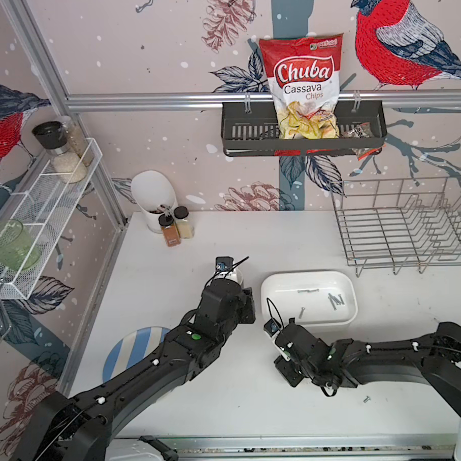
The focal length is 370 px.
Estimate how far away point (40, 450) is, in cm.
42.4
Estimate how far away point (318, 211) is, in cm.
125.6
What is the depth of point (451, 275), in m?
1.086
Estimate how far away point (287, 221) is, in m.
1.257
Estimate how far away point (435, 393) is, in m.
0.498
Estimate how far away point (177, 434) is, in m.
0.809
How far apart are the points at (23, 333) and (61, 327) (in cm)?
15.2
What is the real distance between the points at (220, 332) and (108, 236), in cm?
76.4
